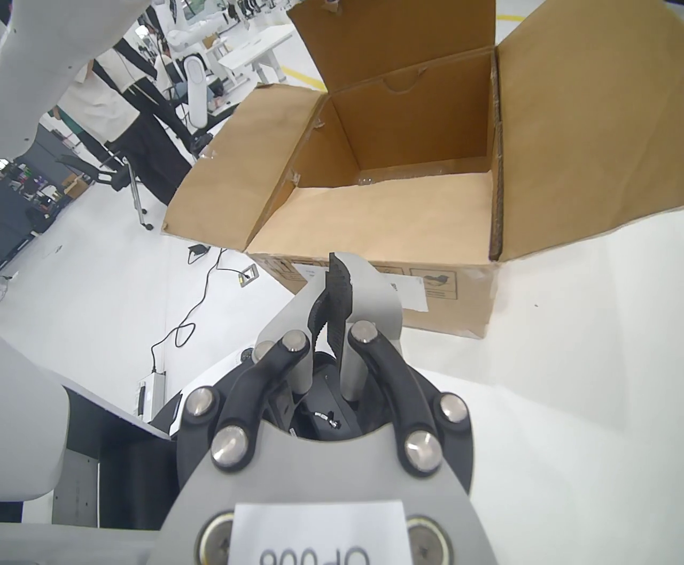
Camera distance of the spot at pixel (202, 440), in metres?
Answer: ~0.06 metres.
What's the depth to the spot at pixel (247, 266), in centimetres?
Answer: ~143 centimetres.
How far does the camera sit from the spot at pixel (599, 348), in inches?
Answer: ~9 inches.
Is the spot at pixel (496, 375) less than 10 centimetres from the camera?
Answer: No.
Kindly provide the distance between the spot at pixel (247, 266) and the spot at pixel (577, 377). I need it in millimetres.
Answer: ~1412 millimetres.
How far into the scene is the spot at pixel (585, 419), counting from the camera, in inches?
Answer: ~8 inches.
